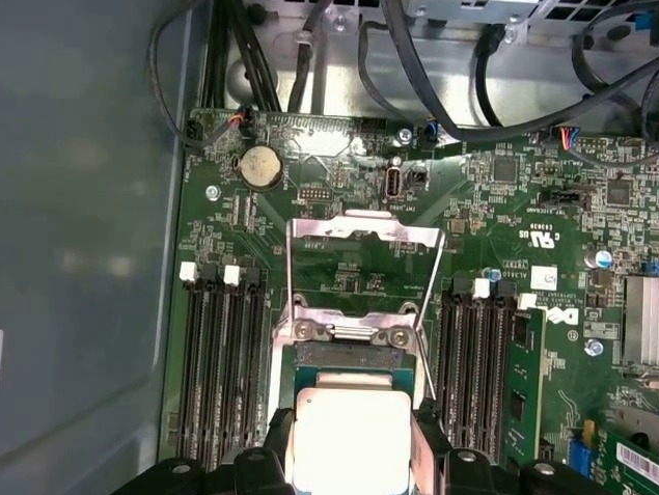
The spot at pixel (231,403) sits 19.9 centimetres from the camera.
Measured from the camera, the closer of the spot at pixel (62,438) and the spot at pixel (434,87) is the spot at pixel (62,438).
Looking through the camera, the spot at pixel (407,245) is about 20.6 centimetres away.
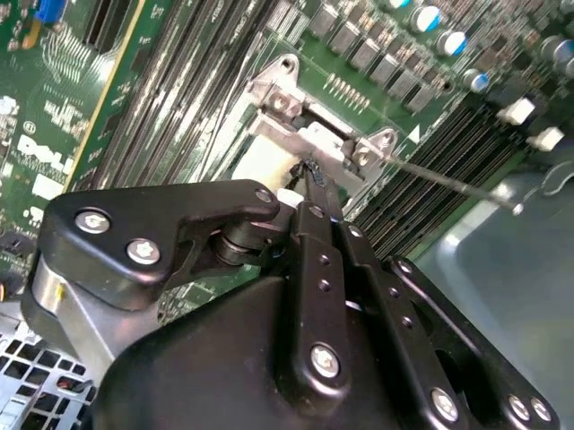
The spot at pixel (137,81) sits 14.5 centimetres from the camera.
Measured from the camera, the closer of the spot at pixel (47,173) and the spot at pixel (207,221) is the spot at pixel (207,221).
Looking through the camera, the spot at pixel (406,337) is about 8.1 centimetres away.
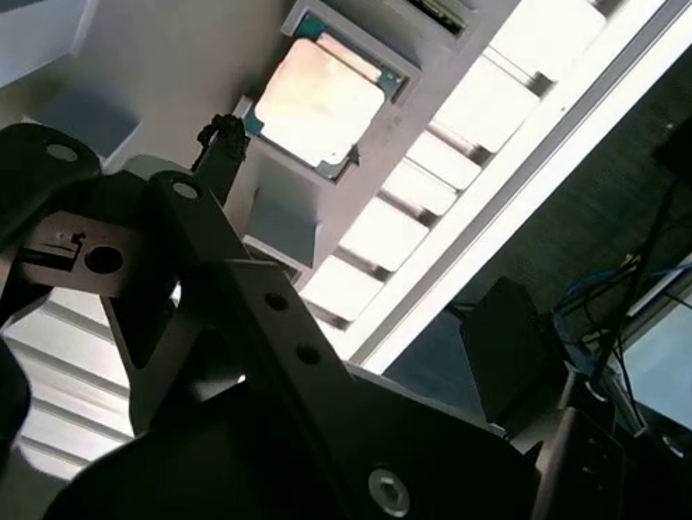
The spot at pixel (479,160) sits 26.4 centimetres from the camera.
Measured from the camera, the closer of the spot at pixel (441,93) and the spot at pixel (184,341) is the spot at pixel (184,341).
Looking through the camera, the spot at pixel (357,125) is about 22.9 centimetres away.
